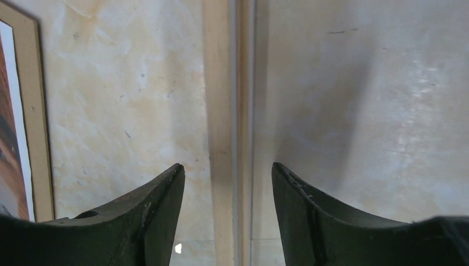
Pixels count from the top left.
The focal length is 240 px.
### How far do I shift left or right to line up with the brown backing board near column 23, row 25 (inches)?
Left 6.6 in.

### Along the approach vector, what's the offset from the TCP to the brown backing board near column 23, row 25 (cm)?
11.3 cm.

